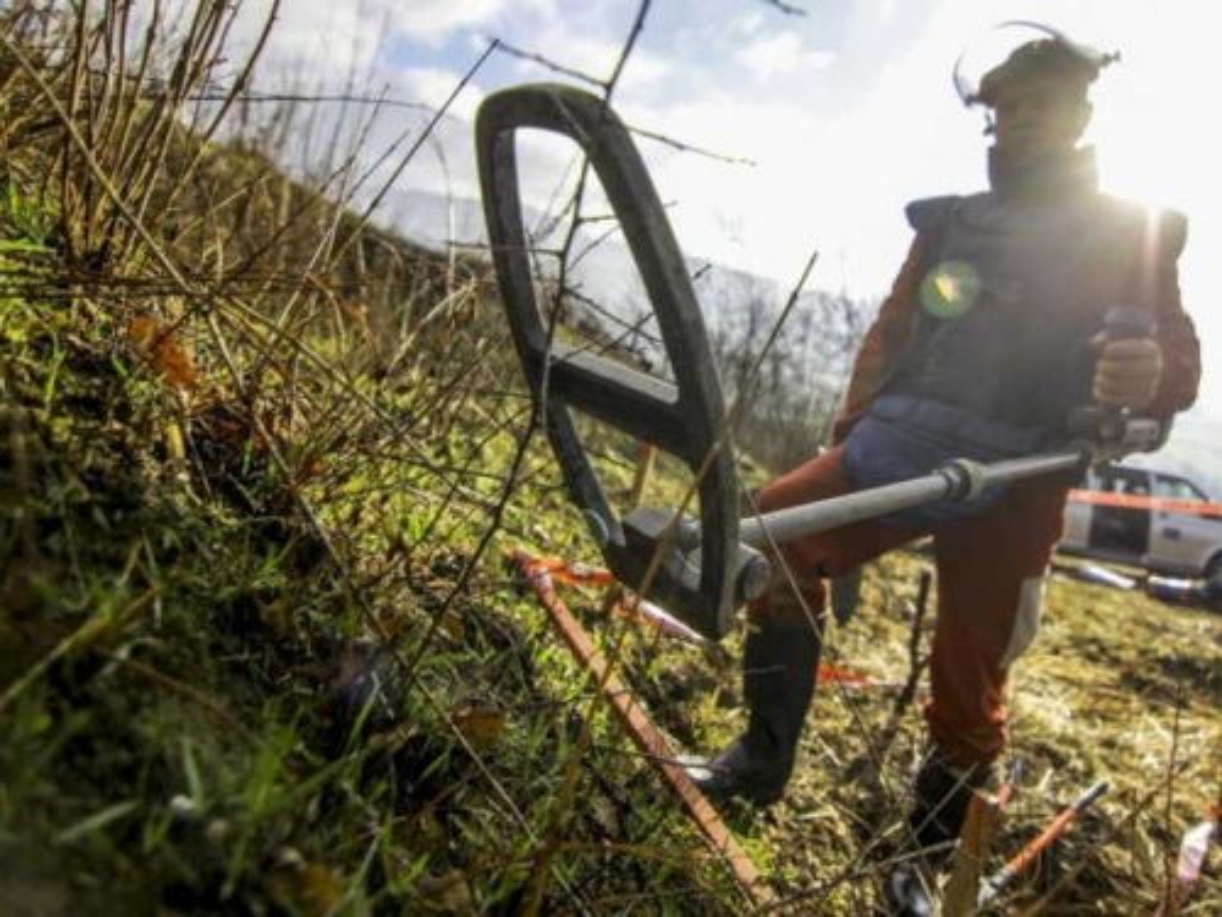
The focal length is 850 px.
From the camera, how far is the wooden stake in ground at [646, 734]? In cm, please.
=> Along the camera's viewing axis, the wooden stake in ground at [646, 734] is 119.9 cm out.
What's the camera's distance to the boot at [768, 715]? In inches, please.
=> The distance from the camera to the boot at [768, 715] is 58.5 in.
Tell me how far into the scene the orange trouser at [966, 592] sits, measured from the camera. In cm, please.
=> The depth of the orange trouser at [966, 592] is 149.4 cm.
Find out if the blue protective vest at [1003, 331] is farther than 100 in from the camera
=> no
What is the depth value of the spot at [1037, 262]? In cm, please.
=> The spot at [1037, 262] has a depth from the camera of 162.1 cm.
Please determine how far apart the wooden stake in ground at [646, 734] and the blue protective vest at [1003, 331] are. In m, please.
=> From the wooden stake in ground at [646, 734] to the blue protective vest at [1003, 331] it is 1.025 m.
